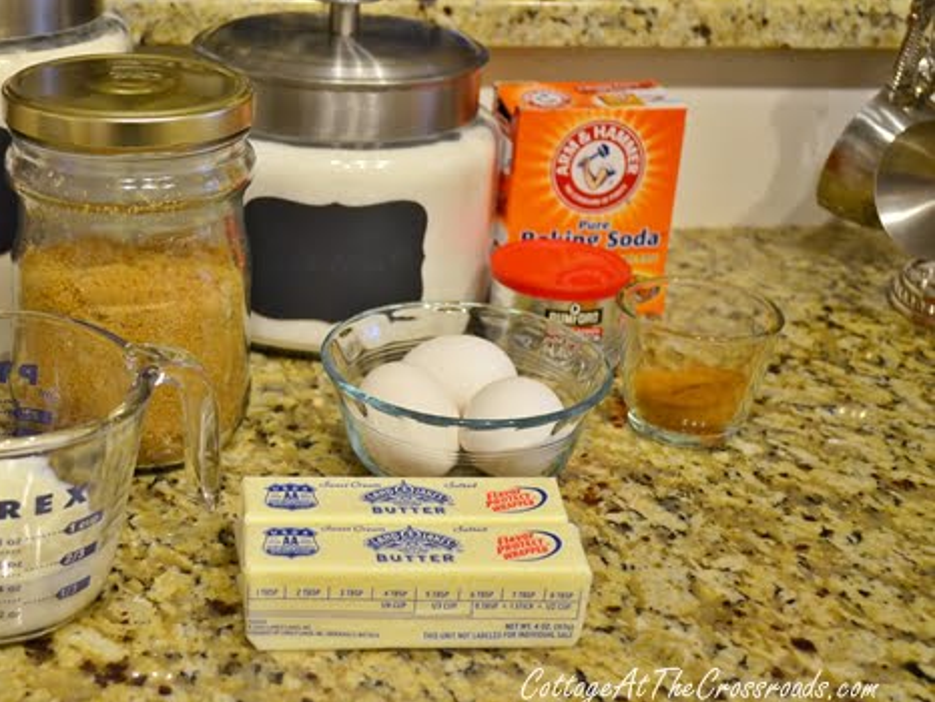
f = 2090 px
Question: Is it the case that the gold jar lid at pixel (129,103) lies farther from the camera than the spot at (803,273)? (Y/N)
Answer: N.

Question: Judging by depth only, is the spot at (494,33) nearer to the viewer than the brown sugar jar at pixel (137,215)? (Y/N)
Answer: N.

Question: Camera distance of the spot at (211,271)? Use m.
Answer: 0.932 metres.

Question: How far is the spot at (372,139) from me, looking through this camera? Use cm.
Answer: 99.9 centimetres.

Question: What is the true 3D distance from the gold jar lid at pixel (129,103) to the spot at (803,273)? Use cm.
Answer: 48.8 centimetres.

